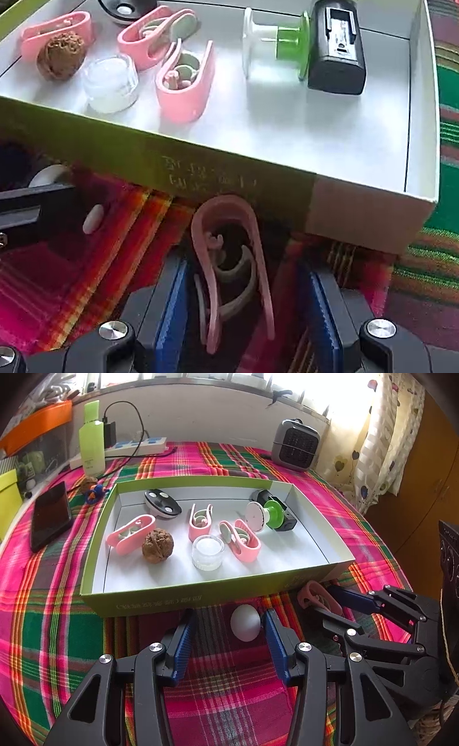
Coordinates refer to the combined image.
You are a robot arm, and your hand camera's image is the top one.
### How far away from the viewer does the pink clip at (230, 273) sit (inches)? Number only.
4.9

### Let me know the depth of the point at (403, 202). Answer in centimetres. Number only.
10.3

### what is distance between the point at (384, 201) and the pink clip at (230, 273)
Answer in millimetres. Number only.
54

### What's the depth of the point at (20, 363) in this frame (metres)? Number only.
0.067

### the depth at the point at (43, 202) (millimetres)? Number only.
117

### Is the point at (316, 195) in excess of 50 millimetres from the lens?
Yep

